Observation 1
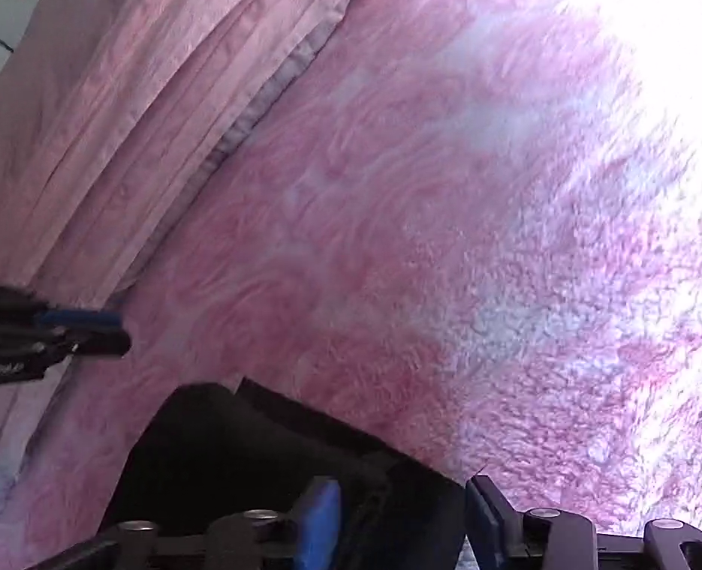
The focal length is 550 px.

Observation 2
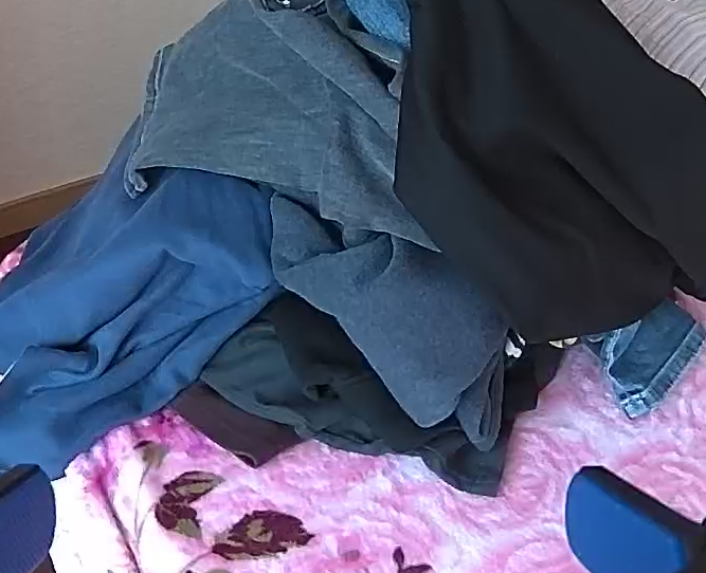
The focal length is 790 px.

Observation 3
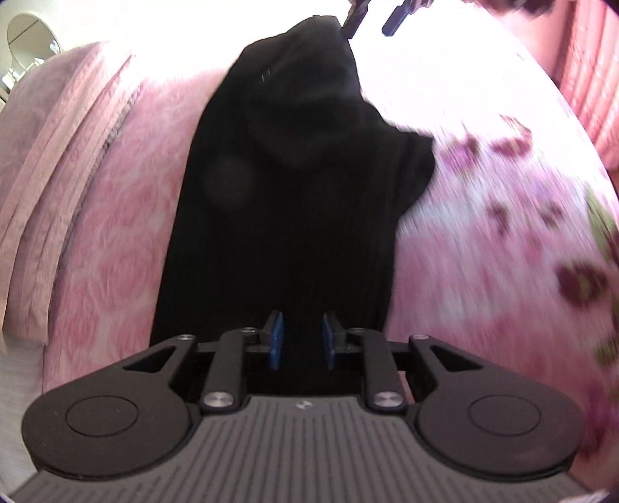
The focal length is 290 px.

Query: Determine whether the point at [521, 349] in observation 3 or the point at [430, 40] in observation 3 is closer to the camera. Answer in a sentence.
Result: Between the point at [430, 40] in observation 3 and the point at [521, 349] in observation 3, the nearer to the camera turns out to be the point at [521, 349] in observation 3.
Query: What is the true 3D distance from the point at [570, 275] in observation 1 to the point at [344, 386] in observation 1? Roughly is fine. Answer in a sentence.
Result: A straight line from the point at [570, 275] in observation 1 to the point at [344, 386] in observation 1 would be 6in long.
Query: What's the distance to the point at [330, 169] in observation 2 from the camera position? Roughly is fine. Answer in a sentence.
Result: The distance from the camera to the point at [330, 169] in observation 2 is 17in.
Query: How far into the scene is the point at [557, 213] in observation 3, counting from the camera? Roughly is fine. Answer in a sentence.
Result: The camera is separated from the point at [557, 213] in observation 3 by 6in.
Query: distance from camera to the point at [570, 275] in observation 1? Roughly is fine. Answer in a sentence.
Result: The distance between the lens and the point at [570, 275] in observation 1 is 11in.
